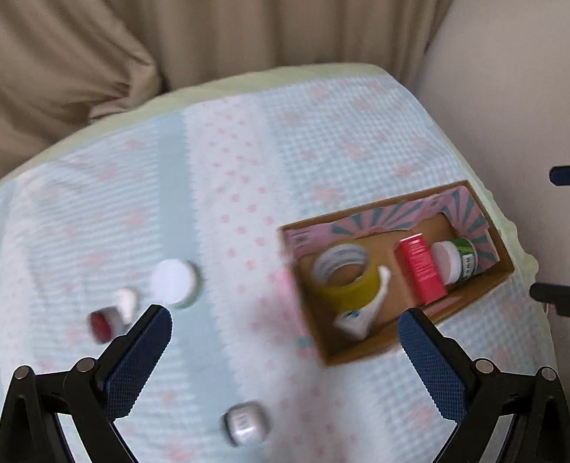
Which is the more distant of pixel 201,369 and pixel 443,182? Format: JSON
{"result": "pixel 443,182"}
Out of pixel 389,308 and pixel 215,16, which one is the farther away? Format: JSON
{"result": "pixel 215,16"}
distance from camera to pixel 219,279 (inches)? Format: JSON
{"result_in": 15.6}
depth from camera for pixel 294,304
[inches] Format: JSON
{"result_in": 15.0}
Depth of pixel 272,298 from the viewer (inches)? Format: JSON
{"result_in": 15.2}
